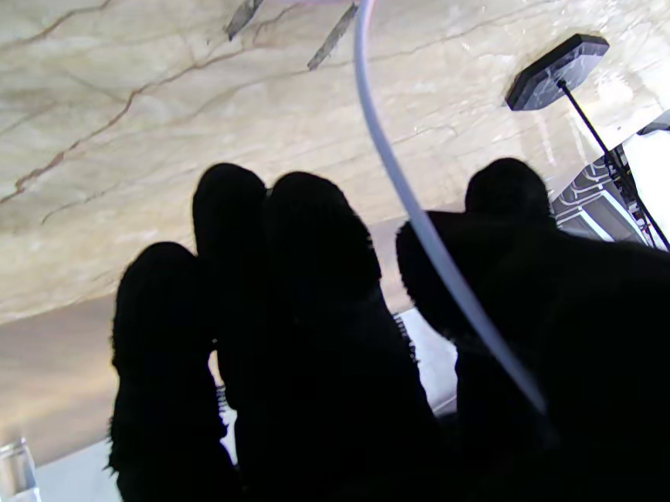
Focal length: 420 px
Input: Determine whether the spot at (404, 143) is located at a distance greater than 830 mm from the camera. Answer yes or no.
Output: no
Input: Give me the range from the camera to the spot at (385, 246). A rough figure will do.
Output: 656 mm
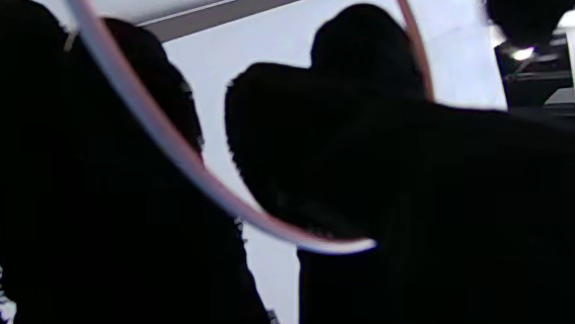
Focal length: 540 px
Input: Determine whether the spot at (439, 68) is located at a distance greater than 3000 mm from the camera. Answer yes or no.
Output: no
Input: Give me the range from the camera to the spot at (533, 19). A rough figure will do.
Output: 95 mm
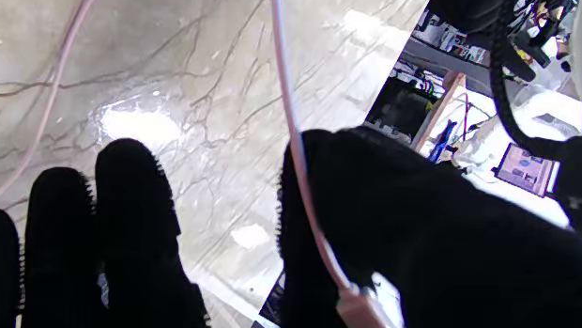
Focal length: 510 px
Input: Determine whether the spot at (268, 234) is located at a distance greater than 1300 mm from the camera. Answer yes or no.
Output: no
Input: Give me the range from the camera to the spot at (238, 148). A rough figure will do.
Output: 423 mm
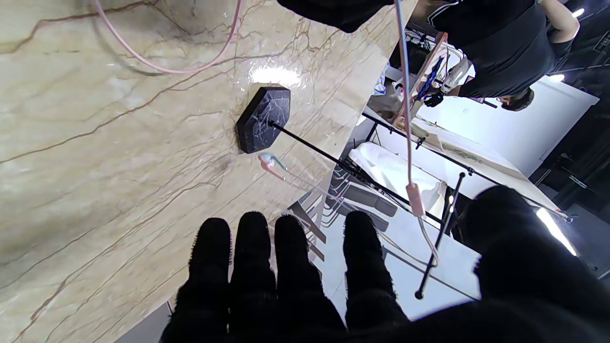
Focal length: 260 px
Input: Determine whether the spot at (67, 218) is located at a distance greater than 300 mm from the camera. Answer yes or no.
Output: no
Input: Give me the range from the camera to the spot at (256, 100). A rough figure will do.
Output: 301 mm
